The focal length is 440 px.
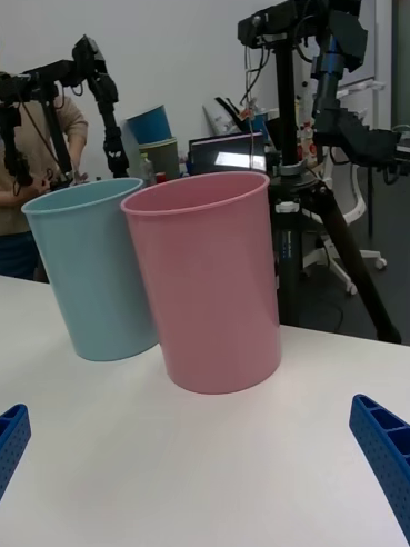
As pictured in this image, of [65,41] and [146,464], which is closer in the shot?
[146,464]

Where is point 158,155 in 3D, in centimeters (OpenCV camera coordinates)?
(-19.0, -48.0, 178.7)

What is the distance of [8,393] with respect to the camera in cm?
55.9

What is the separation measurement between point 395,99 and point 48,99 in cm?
464.4

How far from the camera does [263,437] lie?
421mm

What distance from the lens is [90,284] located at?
21.68 inches

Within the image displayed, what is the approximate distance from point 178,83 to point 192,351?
225.8 centimetres

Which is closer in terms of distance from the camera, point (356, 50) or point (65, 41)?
point (356, 50)

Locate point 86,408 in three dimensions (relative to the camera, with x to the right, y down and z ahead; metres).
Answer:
(-0.140, 0.159, 0.505)

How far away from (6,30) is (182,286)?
172.0 cm

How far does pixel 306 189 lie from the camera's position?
794 mm

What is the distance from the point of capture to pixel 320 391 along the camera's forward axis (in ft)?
1.54

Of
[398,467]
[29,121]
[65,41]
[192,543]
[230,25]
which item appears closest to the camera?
[398,467]

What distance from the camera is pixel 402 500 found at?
0.11m

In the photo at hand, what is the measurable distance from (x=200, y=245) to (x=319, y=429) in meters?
0.21

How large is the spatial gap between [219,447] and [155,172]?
148.3 centimetres

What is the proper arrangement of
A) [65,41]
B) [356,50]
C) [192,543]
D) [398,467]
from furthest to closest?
[65,41] → [356,50] → [192,543] → [398,467]

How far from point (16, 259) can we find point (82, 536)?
1338 millimetres

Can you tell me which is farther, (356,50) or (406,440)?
(356,50)

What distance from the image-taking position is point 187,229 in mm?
418

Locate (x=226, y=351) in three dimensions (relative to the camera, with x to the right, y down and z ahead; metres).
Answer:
(0.023, 0.086, 0.477)

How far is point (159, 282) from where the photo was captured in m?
0.46

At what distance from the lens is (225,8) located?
2.70m
